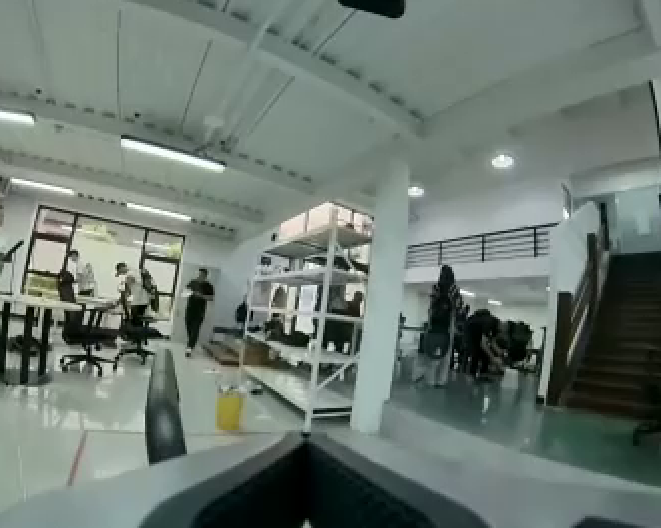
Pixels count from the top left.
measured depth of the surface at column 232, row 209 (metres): 5.09
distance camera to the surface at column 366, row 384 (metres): 2.57
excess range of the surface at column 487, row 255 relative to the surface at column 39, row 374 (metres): 5.67
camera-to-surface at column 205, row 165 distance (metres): 3.08
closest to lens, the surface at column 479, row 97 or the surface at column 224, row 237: surface at column 479, row 97
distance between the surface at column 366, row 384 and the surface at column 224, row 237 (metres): 4.30
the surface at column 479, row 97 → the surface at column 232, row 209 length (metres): 4.12
